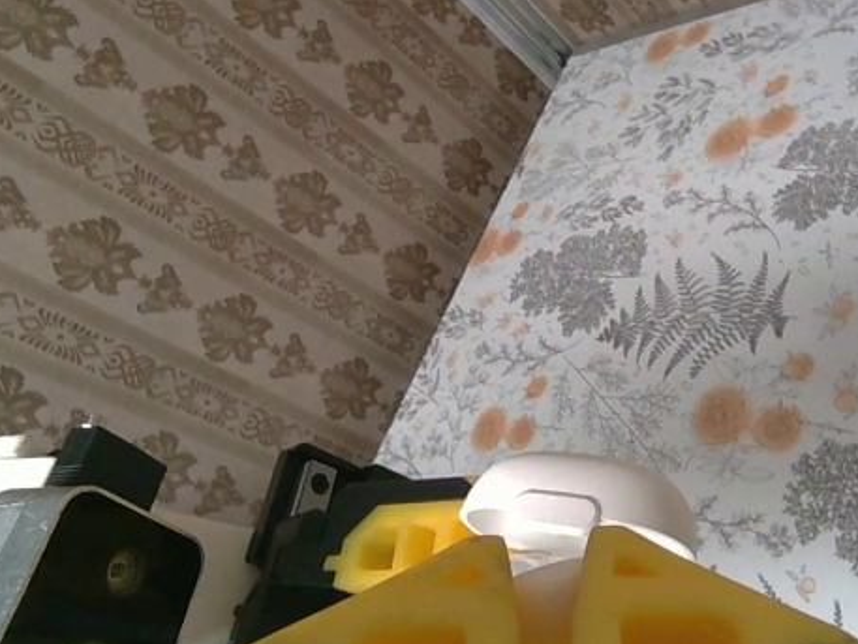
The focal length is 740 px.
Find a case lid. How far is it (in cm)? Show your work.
Position in the image: (575, 504)
Edge pixels: (462, 507), (689, 507)
Span in pixels = 689 − 462 = 227 px
Real span ≈ 4.3 cm
Distance from the camera = focal length × real span ÷ span in pixels = 740 × 4.3 ÷ 227 = 14.0 cm
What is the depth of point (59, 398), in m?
0.60
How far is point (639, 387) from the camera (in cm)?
52.0
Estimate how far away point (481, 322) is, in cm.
69.7
